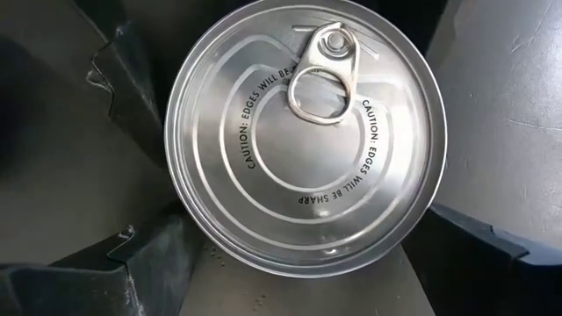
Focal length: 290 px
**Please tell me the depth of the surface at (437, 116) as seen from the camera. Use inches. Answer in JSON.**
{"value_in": 3.4}

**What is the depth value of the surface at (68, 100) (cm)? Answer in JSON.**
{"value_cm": 10.7}

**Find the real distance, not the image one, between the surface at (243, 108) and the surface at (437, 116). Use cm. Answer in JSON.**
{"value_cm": 5.8}

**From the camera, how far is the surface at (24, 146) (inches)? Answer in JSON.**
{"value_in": 4.1}

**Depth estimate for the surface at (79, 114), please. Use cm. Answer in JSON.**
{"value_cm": 10.7}

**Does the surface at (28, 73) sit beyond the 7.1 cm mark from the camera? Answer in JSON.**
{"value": true}

